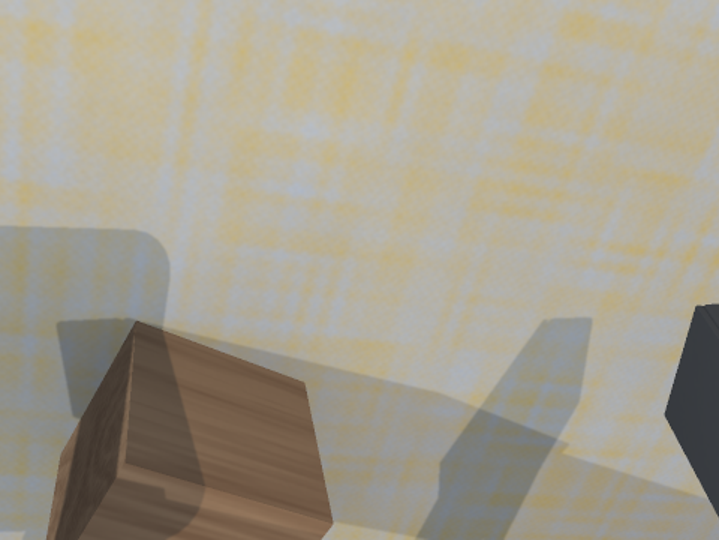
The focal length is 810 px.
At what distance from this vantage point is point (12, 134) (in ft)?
0.302

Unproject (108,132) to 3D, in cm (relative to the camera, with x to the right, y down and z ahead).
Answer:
(-3.0, -1.6, 9.4)

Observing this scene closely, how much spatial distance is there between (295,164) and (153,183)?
1.8 cm

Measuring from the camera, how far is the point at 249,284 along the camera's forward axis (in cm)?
10.9

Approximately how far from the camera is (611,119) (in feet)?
0.348

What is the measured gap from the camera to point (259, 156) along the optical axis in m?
0.100

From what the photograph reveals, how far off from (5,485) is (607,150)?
10.0 centimetres

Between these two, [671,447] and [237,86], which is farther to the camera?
[671,447]

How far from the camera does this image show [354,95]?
3.85 inches

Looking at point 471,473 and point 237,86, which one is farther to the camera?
point 471,473

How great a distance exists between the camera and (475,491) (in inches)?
5.50

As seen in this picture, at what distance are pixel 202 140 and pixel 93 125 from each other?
0.013 metres

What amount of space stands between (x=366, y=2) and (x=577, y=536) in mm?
107

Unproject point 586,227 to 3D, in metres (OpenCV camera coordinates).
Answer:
(0.032, -0.006, 0.115)

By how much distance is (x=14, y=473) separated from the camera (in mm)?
119

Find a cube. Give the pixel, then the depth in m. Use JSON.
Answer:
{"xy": [190, 450], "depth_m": 0.094}

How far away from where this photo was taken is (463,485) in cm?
13.8
